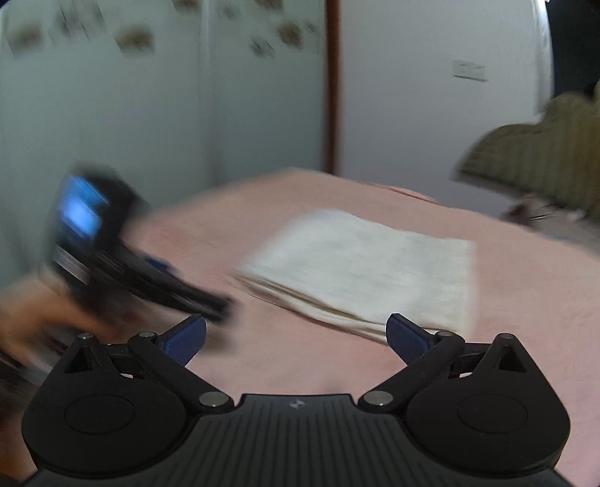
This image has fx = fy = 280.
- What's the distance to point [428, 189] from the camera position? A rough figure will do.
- It's about 145 centimeters away.
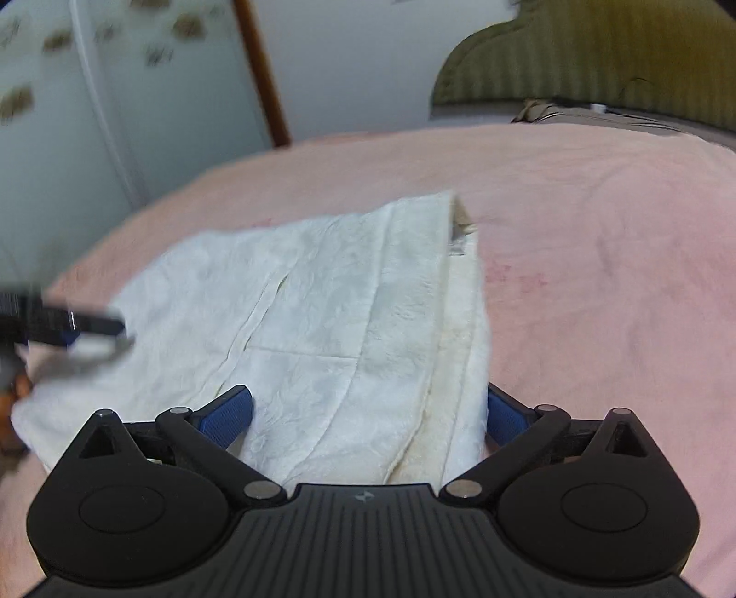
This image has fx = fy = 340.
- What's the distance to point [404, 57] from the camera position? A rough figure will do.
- It's about 115 centimeters away.
